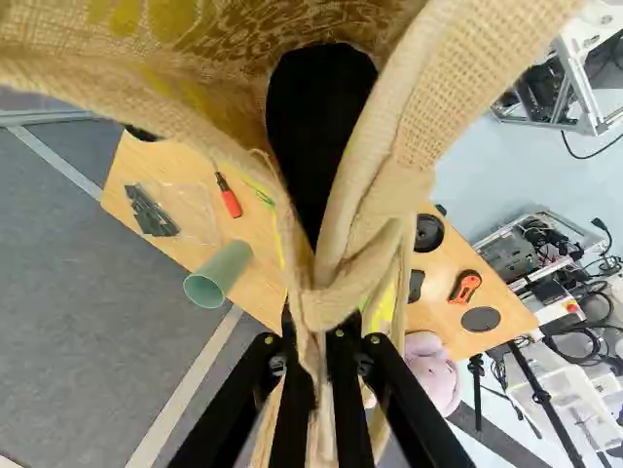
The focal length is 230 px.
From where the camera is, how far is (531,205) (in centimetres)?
109.5

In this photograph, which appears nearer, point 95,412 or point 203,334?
point 95,412

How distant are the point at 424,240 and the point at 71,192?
95.8 cm

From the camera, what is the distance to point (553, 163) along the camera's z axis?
99.7 centimetres

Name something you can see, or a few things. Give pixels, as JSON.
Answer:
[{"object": "woven handles", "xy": [331, 305]}]

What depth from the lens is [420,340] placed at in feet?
2.076

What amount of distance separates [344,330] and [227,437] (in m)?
0.073

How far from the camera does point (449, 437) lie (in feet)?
0.267

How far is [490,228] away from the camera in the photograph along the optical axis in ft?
3.897

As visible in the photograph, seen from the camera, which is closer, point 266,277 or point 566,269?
point 266,277

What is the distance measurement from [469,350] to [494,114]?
0.913 metres

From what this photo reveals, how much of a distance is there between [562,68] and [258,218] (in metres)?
0.824

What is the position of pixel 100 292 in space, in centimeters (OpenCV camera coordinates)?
(-52.7, 12.2, 54.8)

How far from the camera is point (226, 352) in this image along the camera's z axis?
0.660 m

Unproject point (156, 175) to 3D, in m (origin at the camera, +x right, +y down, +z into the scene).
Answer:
(-0.403, -0.163, 0.568)

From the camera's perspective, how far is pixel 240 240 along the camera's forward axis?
0.619 m

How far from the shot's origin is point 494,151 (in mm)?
1022

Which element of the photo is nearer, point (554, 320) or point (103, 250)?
point (103, 250)
